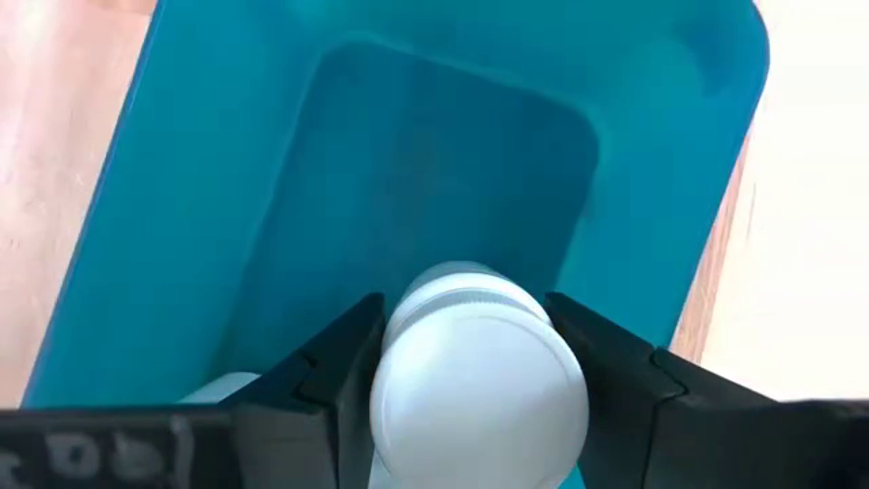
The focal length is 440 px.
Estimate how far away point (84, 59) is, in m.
0.17
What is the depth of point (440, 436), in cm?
7.3
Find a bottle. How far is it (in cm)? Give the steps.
Pixel: (475, 378)
Edges: (375, 375), (583, 375)
Span in the image = 583 - 375 = 208 px
True span: about 3.5 cm
Depth = focal length * true span / span in the image = 440 * 3.5 / 208 = 7.4 cm
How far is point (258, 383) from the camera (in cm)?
6.4
